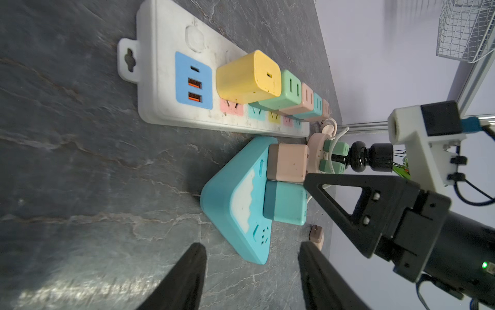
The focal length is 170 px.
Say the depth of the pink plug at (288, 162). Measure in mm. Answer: 194 mm
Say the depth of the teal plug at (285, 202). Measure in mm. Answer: 190 mm
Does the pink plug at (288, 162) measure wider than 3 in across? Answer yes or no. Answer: no
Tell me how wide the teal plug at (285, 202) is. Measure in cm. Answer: 4.6 cm
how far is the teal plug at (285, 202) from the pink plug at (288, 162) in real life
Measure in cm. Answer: 4.1 cm
